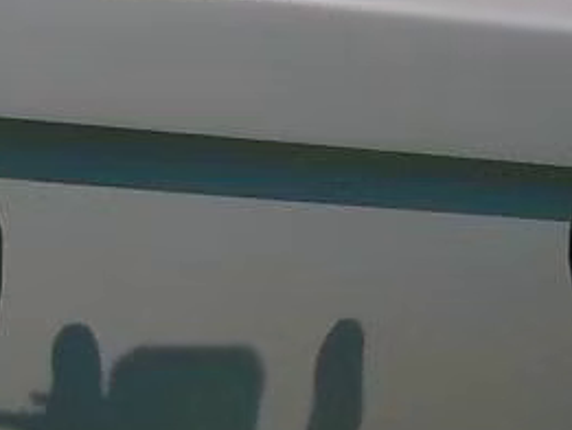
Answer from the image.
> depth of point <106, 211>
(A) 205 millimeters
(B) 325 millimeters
(A)
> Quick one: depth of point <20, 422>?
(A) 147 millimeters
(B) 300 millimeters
(B)
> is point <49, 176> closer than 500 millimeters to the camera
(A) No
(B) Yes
(B)
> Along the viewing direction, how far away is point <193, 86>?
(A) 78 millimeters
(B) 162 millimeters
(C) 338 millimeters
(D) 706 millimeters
(B)
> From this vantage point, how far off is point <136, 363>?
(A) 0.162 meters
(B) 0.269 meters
(B)
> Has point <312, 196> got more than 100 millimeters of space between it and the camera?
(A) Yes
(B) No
(A)
